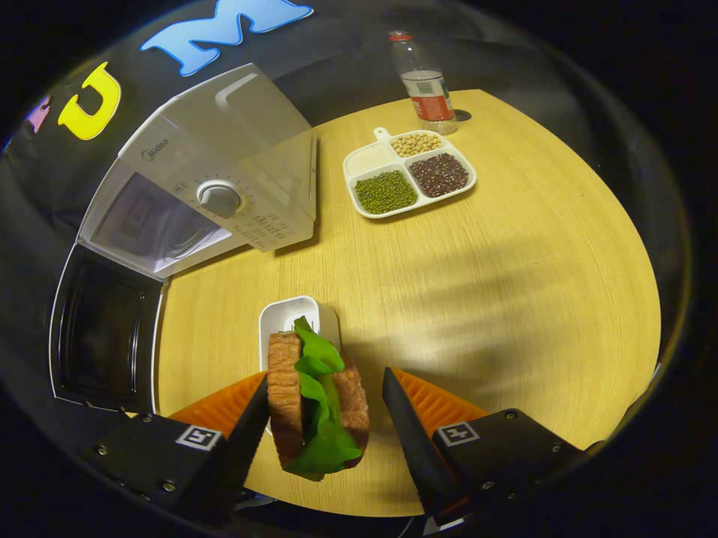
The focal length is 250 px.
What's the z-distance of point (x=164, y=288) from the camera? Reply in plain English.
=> 388 mm or so.
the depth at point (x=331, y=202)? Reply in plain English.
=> Looks like 308 mm.
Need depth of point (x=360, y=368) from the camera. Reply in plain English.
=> 206 mm.
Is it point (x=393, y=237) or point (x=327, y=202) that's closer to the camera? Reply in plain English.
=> Point (x=393, y=237) is closer.
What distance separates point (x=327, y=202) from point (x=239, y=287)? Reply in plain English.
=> roughly 185 mm
